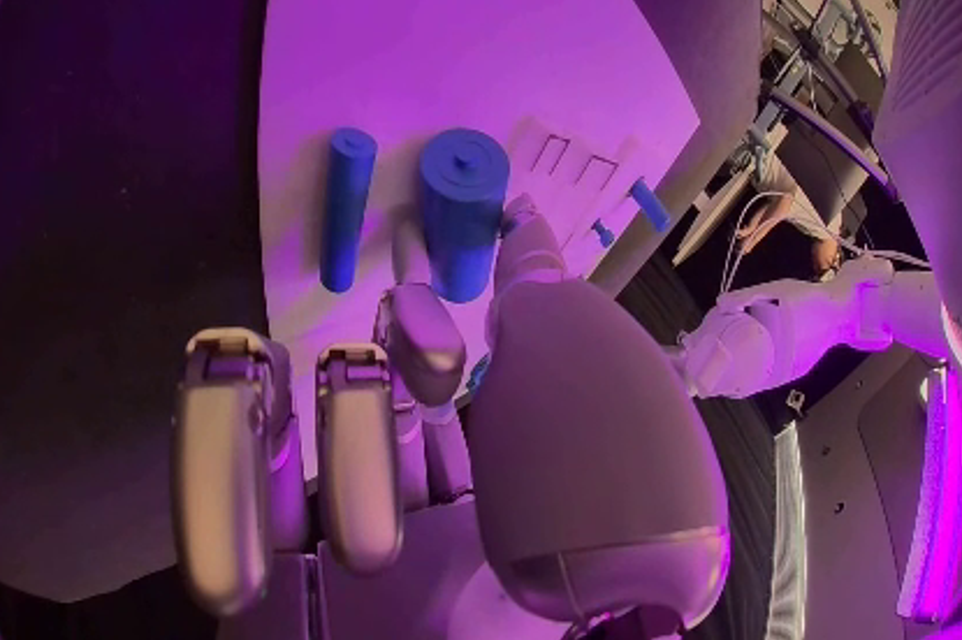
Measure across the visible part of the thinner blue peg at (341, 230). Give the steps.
Real size ≈ 4.9 cm
Endpoints: (333, 290), (356, 130)
Size in pixels = √((356 - 333)² + (290 - 130)²) = 162 px
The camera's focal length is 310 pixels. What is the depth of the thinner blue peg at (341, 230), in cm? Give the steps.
Depth = focal length · real size / size in pixels = 310 · 4.9 / 162 = 9.4 cm
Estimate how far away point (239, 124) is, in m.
0.067
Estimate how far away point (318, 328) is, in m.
0.142
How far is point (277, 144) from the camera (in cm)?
7.6
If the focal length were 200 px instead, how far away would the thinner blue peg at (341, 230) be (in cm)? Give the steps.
Depth = focal length · real size / size in pixels = 200 · 4.9 / 162 = 6.0 cm
